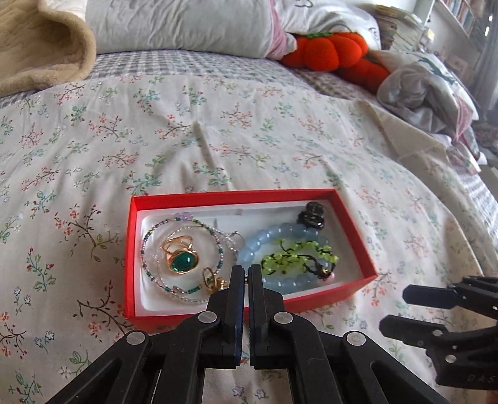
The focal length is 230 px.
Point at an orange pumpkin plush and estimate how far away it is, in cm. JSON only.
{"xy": [333, 52], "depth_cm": 60.4}
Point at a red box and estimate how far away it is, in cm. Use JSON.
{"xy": [136, 236], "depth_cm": 15.3}
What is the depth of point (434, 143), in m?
0.41
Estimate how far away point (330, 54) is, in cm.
60.7
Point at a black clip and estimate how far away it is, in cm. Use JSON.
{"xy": [311, 214], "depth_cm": 18.5}
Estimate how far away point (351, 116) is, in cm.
47.4
